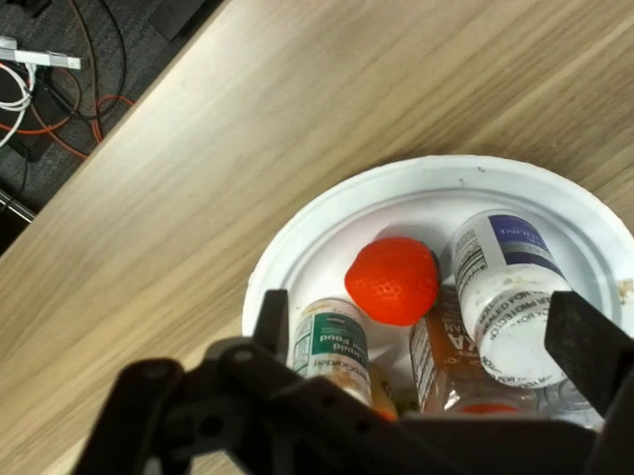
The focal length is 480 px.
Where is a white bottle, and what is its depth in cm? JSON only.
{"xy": [509, 278], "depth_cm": 19.1}
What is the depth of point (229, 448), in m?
0.12
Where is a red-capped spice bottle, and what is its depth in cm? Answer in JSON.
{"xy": [456, 388], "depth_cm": 19.9}
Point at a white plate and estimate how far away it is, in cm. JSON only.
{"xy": [413, 196], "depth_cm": 24.0}
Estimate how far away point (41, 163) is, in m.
1.41
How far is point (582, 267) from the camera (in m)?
0.25
